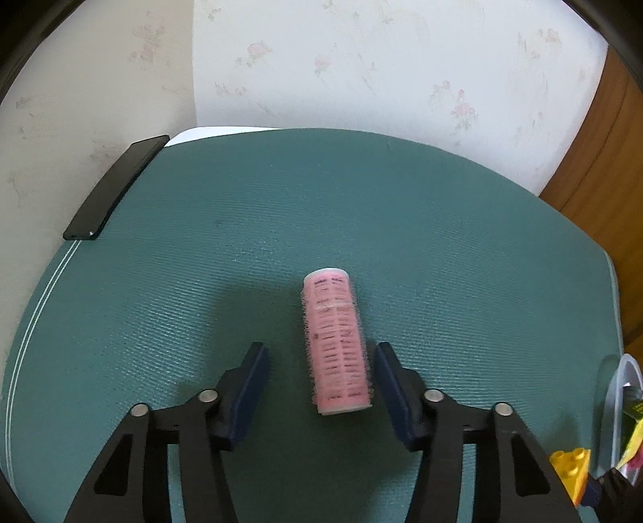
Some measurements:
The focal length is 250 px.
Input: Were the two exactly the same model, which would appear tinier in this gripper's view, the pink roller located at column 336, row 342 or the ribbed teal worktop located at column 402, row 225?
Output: The ribbed teal worktop.
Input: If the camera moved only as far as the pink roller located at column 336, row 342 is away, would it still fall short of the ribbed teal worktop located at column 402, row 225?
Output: Yes.
